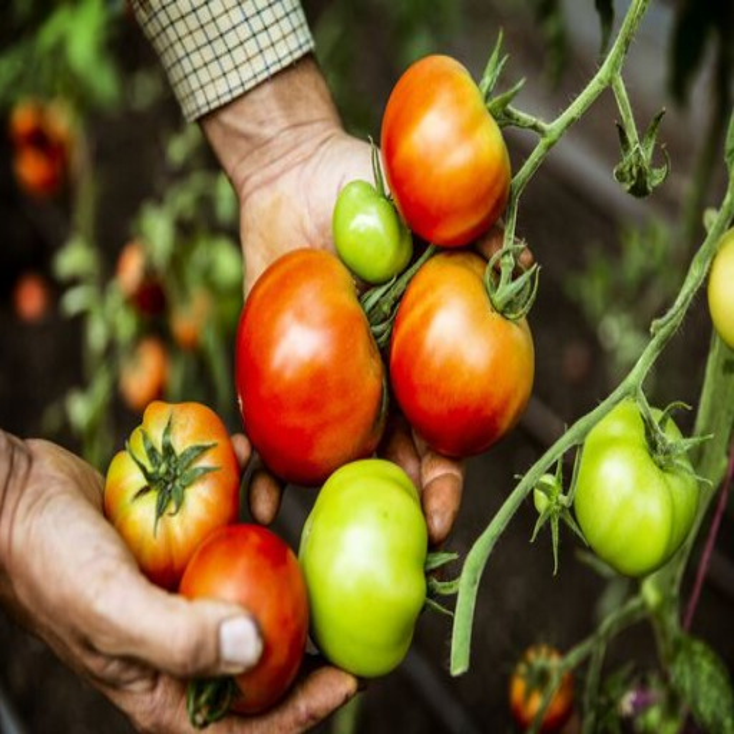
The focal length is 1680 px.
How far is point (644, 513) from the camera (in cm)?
58.0
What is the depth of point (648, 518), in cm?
58.0
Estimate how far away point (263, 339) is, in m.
0.636
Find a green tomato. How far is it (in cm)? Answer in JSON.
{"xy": [364, 565], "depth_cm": 58.5}
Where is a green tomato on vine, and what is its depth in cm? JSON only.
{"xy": [370, 234], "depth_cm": 64.5}
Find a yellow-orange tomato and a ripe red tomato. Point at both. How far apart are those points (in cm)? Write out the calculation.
Yellow-orange tomato: pixel (443, 154), depth ≈ 60.8 cm
Ripe red tomato: pixel (307, 367), depth ≈ 62.3 cm
Gap across the image ≈ 9.2 cm
Depth gap = 62.3 − 60.8 = 1.5 cm
Straight-line distance = √(gap across the image² + depth gap²) = √(9.2² + 1.5²) = 9.3 cm
